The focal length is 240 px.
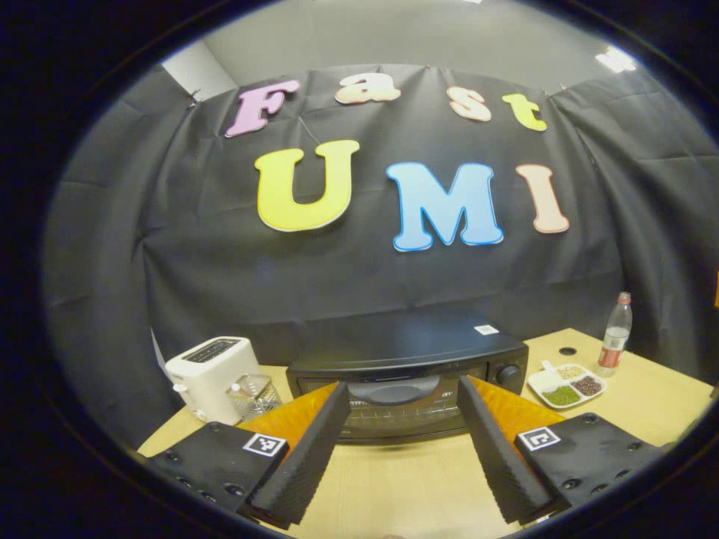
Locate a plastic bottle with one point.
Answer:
(616, 334)

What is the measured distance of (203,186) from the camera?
2.358 ft

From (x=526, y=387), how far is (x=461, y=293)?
38.1 cm

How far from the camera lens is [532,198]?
67.4 cm

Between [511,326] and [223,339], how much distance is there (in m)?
0.888

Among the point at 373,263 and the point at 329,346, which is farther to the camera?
the point at 373,263

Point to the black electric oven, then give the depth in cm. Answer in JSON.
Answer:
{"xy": [406, 374], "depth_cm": 30.2}

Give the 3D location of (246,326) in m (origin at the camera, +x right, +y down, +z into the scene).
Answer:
(-0.384, 0.210, 0.716)

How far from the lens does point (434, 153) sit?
704 millimetres

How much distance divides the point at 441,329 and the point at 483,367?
5.36 inches

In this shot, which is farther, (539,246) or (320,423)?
(539,246)

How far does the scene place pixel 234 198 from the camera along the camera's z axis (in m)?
0.710

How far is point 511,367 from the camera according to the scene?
0.935 feet

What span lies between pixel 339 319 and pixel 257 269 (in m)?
0.313

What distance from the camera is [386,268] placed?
70.3 cm

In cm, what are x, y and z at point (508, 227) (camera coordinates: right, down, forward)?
(49.2, -16.7, 67.9)

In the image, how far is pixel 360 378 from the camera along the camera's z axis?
0.311 meters

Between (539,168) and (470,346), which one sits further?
(539,168)

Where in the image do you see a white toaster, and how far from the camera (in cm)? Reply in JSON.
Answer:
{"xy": [211, 374], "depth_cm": 36.9}

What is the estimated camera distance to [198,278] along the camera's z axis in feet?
2.314
